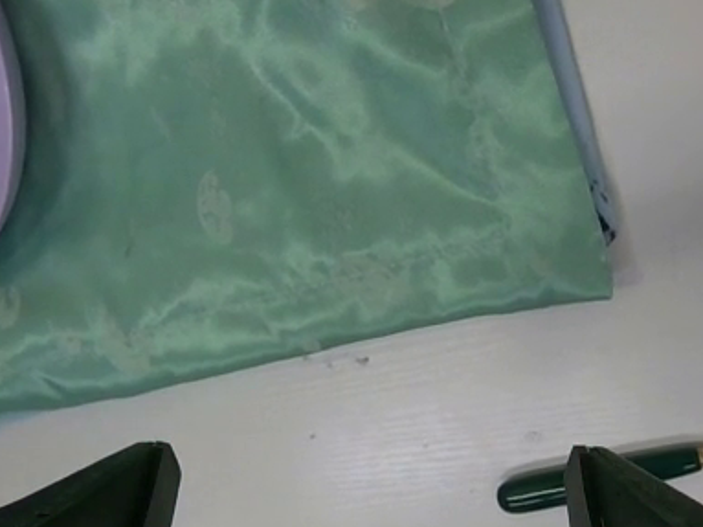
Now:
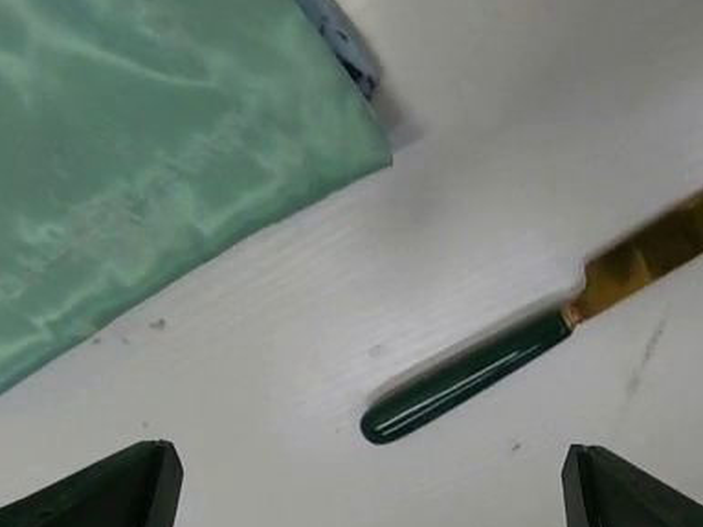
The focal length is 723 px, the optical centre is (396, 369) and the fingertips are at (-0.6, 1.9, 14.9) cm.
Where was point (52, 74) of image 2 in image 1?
[370, 160]
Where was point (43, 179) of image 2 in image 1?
[331, 226]
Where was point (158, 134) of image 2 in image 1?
[435, 222]
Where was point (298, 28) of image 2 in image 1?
[575, 182]
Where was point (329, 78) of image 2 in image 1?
[584, 222]
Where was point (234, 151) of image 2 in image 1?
[490, 252]
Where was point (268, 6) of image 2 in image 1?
[560, 161]
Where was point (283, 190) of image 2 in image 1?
[516, 290]
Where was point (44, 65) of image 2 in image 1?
[368, 153]
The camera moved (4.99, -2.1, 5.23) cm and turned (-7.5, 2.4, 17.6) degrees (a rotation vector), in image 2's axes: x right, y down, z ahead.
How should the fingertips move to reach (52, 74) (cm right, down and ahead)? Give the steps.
Match in image 1: (370, 160)
Lens distortion: small
Without the rotation = (370, 160) rotated by (7.5, -2.4, -17.6) degrees = (258, 77)
Parallax in x = 258 - 52 = 206 px
Pixels from centre = 258 - 396 = -138 px
Depth = (focal length * move right - pixels from centre * move ahead) / parallax = (723 * 4.99 - (-138) * 5.23) / 206 = (3607.77 - (-721.74)) / 206 = 4329.51 / 206 = 21.0 cm
Right of the camera ~ -10.1 cm
Down from the camera ~ -8.7 cm
Offset = (right, down, depth) - fingertips = (-10.1, -8.7, 21.0) - (-0.6, 1.9, 14.9) = (-9.5, -10.6, 6.1) cm
If I closed now, would that point be between the fingertips? no
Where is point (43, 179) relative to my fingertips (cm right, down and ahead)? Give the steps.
Match in image 1: (331, 226)
Lens distortion: small
Without the rotation = (331, 226) rotated by (7.5, -2.4, -17.6) degrees = (241, 157)
Parallax in x = 241 - 43 = 198 px
Pixels from centre = 241 - 396 = -155 px
Depth = (focal length * move right - pixels from centre * move ahead) / parallax = (723 * 4.99 - (-155) * 5.23) / 198 = (3607.77 - (-810.65)) / 198 = 4418.42 / 198 = 22.3 cm
Right of the camera = (x - centre x) * depth / focal length = (43 - 396) * 22.3 / 723 = -10.9 cm
Down from the camera = (y - centre y) * depth / focal length = (179 - 369) * 22.3 / 723 = -5.9 cm
Offset = (right, down, depth) - fingertips = (-10.9, -5.9, 22.3) - (-0.6, 1.9, 14.9) = (-10.3, -7.8, 7.4) cm
If I closed now, would that point be between the fingertips? no
